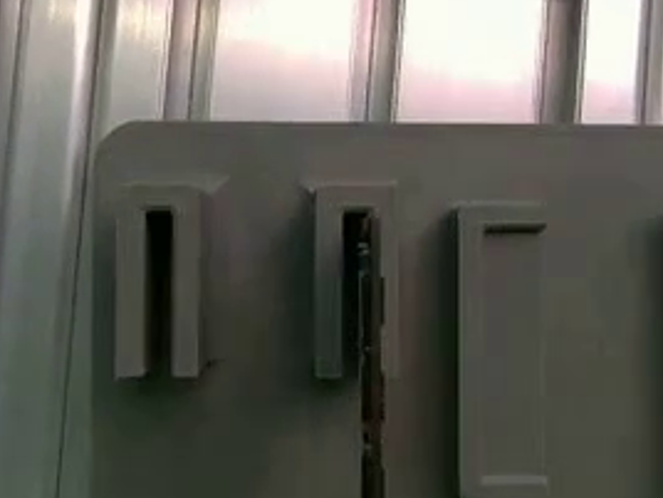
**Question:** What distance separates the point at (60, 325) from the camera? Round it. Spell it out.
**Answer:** Twenty centimetres

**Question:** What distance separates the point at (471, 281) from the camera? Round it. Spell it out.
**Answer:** Nineteen centimetres

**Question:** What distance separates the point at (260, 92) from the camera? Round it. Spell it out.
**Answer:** Twenty-one centimetres

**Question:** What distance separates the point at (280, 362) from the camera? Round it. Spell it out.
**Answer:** Twenty centimetres

